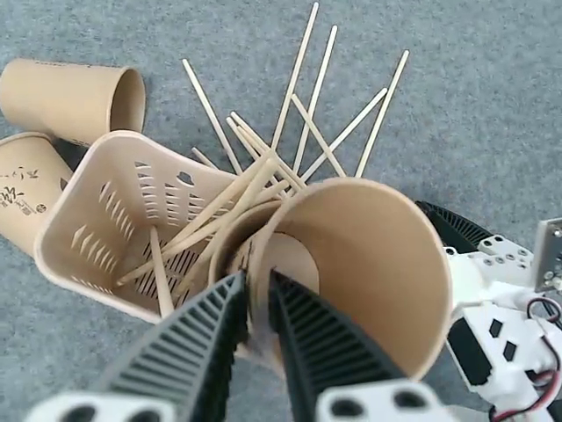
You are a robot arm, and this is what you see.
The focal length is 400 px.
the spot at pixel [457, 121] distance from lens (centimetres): 40.6
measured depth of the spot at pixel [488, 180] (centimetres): 39.8
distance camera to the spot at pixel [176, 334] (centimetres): 9.5
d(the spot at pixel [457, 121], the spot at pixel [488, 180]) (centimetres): 6.7
